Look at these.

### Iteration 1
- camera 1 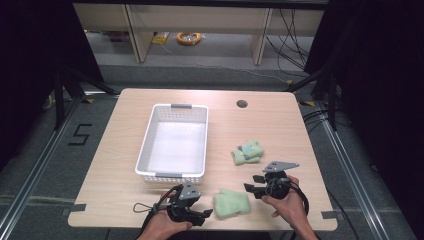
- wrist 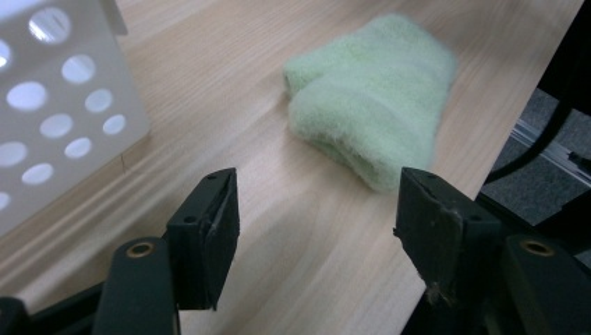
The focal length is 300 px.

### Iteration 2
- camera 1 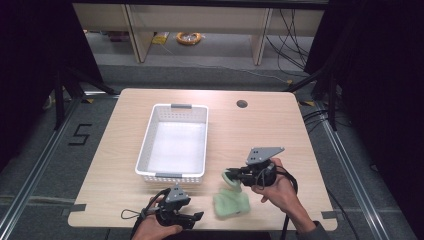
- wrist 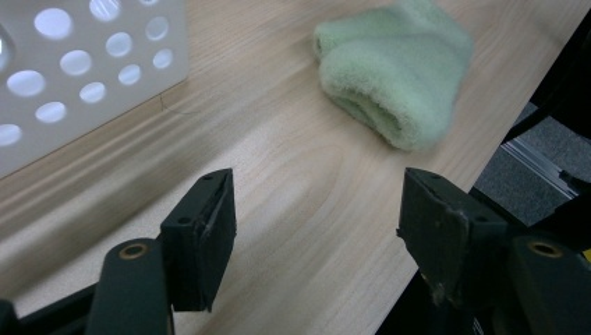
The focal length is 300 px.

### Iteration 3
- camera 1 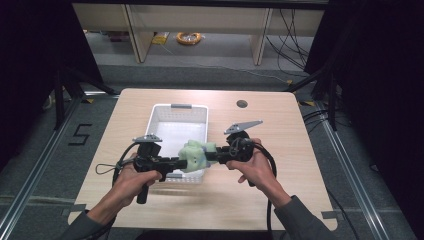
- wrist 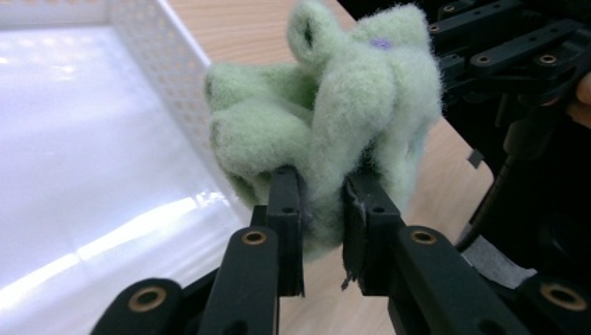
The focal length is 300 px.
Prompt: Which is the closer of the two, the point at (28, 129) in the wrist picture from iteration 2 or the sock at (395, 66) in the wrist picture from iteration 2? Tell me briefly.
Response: The point at (28, 129) in the wrist picture from iteration 2, I think.

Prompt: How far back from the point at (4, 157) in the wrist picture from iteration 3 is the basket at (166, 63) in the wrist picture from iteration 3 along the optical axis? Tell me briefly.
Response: That's about 48 mm.

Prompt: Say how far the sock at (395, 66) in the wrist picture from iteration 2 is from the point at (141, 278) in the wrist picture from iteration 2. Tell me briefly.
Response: It comes to 137 mm.

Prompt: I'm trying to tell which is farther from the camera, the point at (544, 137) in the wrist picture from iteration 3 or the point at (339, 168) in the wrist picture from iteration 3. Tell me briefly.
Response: I think the point at (544, 137) in the wrist picture from iteration 3.

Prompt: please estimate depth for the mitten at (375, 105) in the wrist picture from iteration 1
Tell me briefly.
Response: 129 mm, roughly.

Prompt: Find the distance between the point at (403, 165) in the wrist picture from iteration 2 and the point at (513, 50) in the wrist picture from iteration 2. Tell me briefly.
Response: approx 154 mm

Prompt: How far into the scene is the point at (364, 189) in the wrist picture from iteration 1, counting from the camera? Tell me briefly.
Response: Maybe 147 mm.

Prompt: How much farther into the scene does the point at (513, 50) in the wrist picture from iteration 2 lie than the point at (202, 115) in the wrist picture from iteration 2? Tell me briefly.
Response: The point at (513, 50) in the wrist picture from iteration 2 is 81 mm farther back.

